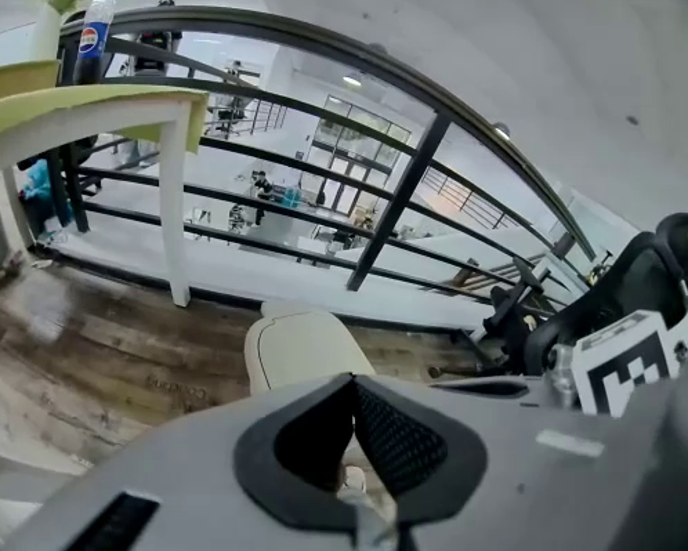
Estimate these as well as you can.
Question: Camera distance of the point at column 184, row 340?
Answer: 63.7 cm.

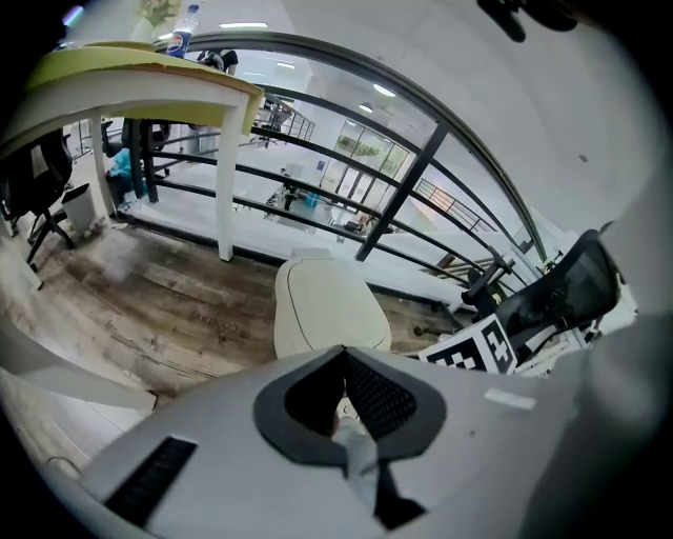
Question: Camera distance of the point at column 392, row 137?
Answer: 53.0 cm.

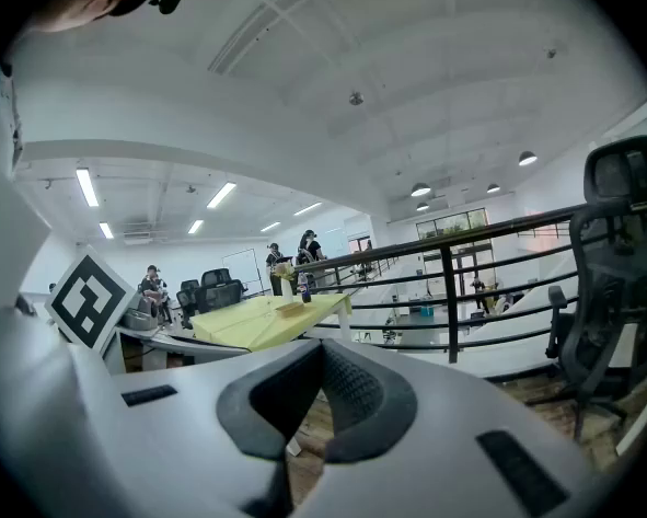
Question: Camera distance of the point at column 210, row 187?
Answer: 362.5 cm.

